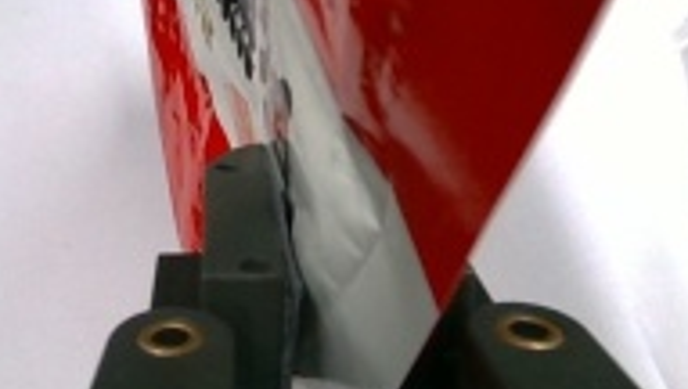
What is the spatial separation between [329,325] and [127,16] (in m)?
0.19

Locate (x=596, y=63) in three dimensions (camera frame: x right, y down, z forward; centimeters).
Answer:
(7.5, -4.0, 24.7)

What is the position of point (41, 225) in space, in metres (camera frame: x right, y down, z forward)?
(-0.083, 0.009, 0.206)

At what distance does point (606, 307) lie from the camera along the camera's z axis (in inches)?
7.90

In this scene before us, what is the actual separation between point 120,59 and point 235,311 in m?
0.18

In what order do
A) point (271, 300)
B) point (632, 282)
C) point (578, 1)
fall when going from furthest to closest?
point (632, 282) → point (271, 300) → point (578, 1)

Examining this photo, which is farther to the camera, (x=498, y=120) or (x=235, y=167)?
(x=235, y=167)

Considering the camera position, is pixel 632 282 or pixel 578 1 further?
pixel 632 282

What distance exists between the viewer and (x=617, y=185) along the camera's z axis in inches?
8.69

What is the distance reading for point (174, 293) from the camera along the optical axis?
0.292 feet

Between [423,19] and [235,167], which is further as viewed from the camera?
[235,167]

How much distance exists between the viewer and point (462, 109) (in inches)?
2.24

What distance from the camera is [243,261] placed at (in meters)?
0.08

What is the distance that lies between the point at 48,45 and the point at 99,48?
0.02m

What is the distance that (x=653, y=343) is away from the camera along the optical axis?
0.643ft

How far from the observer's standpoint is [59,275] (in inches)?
7.79

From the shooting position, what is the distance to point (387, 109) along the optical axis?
0.213 ft

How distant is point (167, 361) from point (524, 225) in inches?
6.14

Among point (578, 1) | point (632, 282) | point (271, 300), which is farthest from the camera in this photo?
point (632, 282)

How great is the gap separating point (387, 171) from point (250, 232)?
0.02 meters

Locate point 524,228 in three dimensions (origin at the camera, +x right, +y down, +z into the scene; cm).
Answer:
(4.6, 0.9, 21.2)

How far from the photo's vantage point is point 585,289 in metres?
0.20
